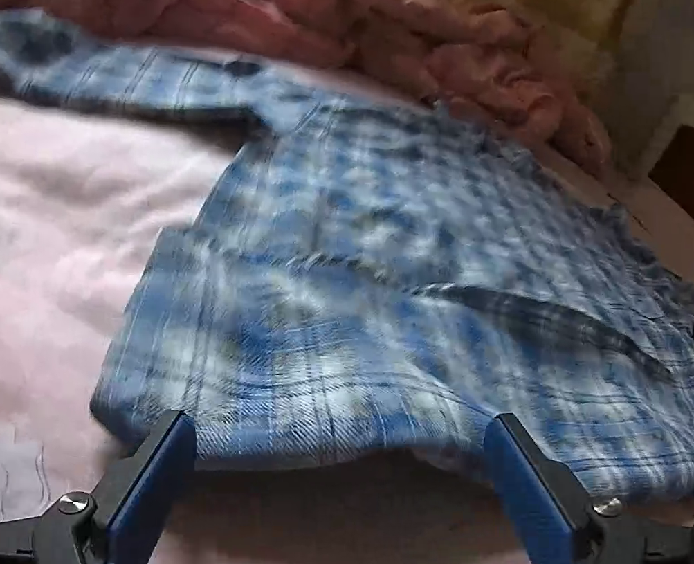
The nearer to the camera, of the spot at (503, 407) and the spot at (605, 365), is the spot at (503, 407).
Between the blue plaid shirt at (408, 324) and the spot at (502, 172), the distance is 0.445m.
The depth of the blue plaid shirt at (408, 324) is 0.210m.
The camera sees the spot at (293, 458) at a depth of 0.121m.
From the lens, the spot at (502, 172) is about 0.569m away.
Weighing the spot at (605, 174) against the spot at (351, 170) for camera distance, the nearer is the spot at (351, 170).
